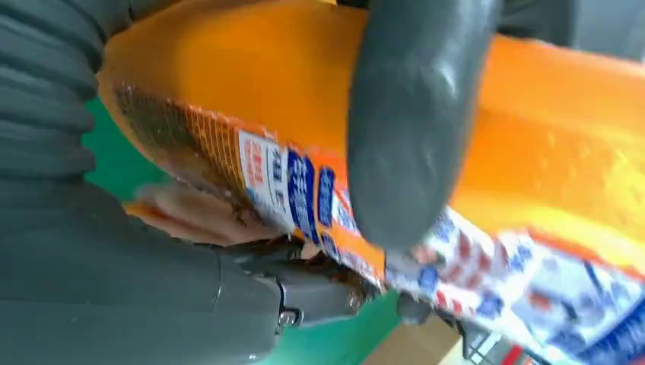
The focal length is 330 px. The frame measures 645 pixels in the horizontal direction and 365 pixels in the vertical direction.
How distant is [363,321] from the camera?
1.901 feet
